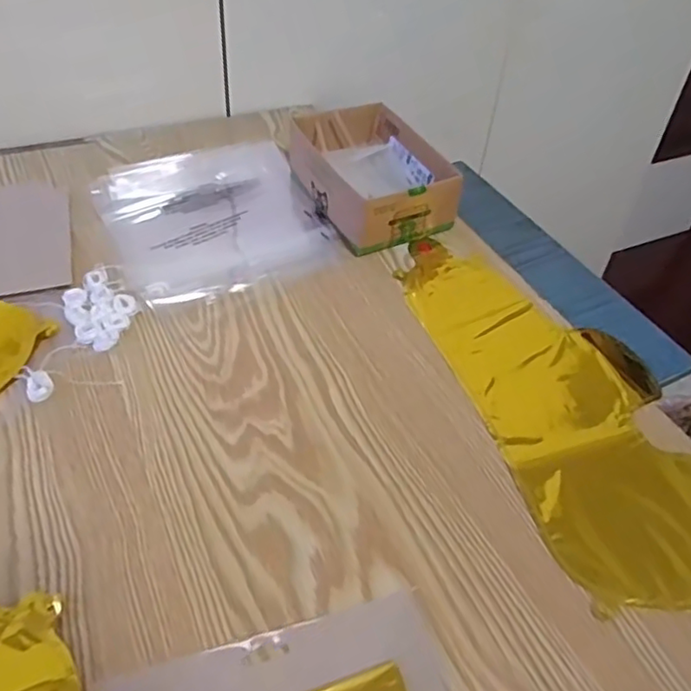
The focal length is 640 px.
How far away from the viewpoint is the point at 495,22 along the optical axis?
0.969 metres

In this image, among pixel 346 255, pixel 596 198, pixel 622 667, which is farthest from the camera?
pixel 596 198

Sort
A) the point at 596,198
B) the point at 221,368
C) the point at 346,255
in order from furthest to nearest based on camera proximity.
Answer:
the point at 596,198 → the point at 346,255 → the point at 221,368

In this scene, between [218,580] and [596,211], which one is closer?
[218,580]

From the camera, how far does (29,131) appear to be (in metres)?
0.742

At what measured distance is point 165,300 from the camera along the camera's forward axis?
0.606 metres

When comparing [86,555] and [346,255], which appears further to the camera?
[346,255]

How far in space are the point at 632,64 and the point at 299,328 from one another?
1019mm

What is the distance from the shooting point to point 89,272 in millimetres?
598

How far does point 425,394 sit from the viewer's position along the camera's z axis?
21.43 inches

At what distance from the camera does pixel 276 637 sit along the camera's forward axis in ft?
1.344

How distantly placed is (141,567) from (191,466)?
76mm

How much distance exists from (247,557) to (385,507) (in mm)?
100

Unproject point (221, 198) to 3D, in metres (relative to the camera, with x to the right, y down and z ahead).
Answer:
(-0.139, -0.166, 0.709)

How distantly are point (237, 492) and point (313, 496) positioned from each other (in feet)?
0.176

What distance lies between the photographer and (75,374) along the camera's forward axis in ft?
1.756

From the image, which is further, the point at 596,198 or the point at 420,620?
the point at 596,198

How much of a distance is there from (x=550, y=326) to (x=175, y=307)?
1.153 ft

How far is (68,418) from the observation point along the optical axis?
50.8 centimetres

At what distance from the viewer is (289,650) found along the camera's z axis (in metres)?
0.405

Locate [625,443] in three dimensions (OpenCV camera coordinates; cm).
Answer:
(22.5, 7.7, 51.9)

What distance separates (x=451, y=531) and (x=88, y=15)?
648 millimetres

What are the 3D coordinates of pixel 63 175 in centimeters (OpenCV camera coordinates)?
(-31.9, -19.4, 71.8)
